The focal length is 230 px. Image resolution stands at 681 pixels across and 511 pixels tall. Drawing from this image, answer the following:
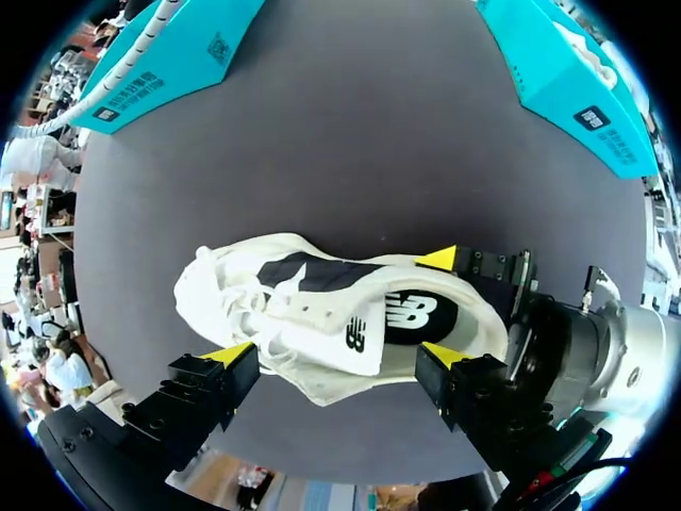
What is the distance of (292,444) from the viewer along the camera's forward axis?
25.3 cm

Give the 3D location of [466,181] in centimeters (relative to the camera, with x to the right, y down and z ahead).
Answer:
(13.2, -8.2, 19.5)

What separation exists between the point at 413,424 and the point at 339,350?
0.221m

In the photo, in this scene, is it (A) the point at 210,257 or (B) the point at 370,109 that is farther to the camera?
(B) the point at 370,109

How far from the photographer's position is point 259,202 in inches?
8.63

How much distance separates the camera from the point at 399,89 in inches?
7.51

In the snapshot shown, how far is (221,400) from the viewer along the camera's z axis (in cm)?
6.7

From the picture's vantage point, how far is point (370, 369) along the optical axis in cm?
12.0

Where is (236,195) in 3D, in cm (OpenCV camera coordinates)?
(-11.1, -7.1, 22.1)

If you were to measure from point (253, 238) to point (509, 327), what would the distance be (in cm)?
24.8

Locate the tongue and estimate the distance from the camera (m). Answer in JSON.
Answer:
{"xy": [356, 339], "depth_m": 0.120}

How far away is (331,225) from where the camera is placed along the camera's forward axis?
214mm

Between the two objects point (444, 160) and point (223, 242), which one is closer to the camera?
point (444, 160)

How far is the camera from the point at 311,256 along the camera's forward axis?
18.0 cm

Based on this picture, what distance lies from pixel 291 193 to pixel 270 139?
68mm

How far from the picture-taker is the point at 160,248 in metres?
0.240

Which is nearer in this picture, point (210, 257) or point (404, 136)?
point (210, 257)

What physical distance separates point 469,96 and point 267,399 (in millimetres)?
460
